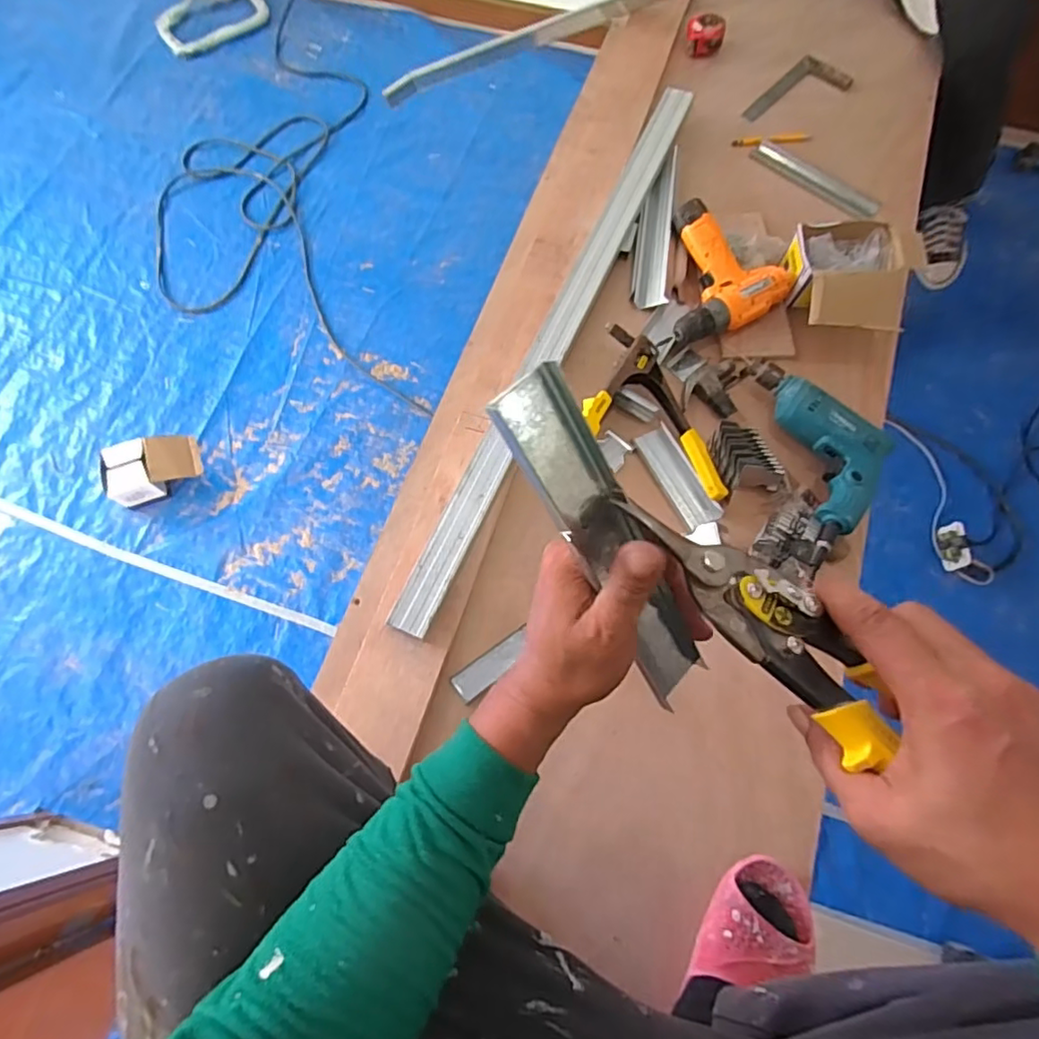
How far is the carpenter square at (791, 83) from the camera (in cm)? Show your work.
Edges: (741, 115), (853, 78)
True size ≈ 21.3 cm
Size in the image = √((853 - 741)² + (115 - 78)²) = 118 px
Focal length ≈ 590 px
Depth = focal length · true size / size in the image = 590 · 21.3 / 118 = 106.5 cm
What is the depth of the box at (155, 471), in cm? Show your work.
Edges: (101, 481), (200, 456)
True size ≈ 27.0 cm
Size in the image = √((200 - 101)² + (481 - 456)²) = 102 px
Depth = focal length · true size / size in the image = 590 · 27.0 / 102 = 156.2 cm
